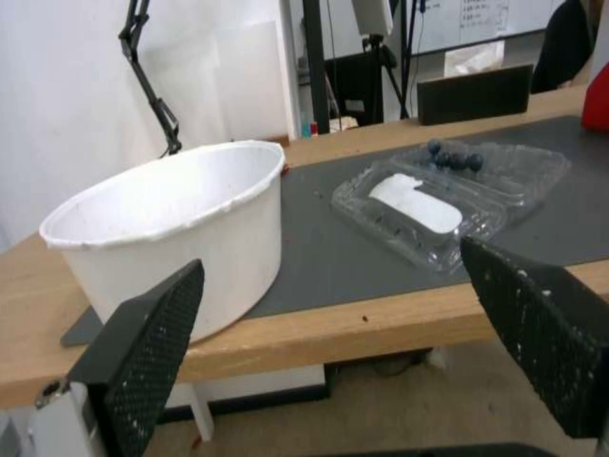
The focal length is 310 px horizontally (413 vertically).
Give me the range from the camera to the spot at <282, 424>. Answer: I'd say 1.113 m.
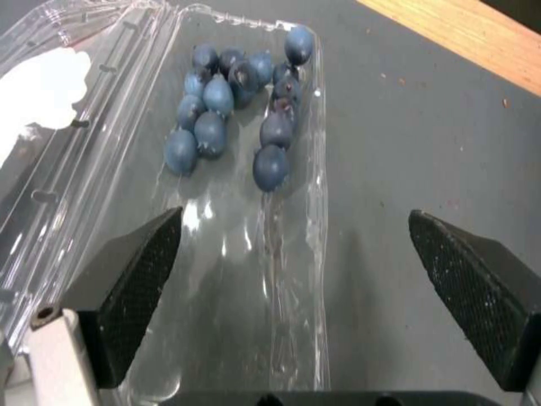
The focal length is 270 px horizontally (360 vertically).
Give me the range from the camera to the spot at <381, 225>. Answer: I'd say 0.160 m.
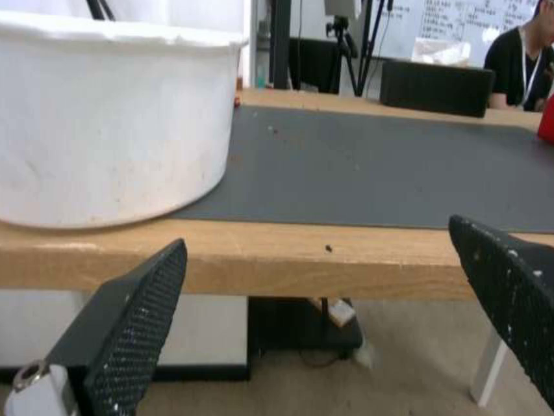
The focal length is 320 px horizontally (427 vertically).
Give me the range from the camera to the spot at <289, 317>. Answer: I'd say 1.260 m.
